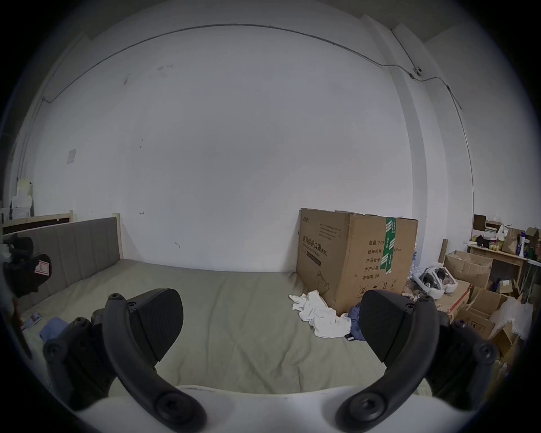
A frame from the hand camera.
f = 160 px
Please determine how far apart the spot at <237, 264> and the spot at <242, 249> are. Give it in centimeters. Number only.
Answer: 11.6
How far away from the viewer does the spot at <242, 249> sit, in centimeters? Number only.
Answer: 115.9
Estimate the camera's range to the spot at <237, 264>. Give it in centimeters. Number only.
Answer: 116.1
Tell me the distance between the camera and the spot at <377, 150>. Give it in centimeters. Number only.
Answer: 127.5
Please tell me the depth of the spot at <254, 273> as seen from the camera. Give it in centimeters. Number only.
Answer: 114.1
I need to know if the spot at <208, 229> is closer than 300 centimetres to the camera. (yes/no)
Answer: yes
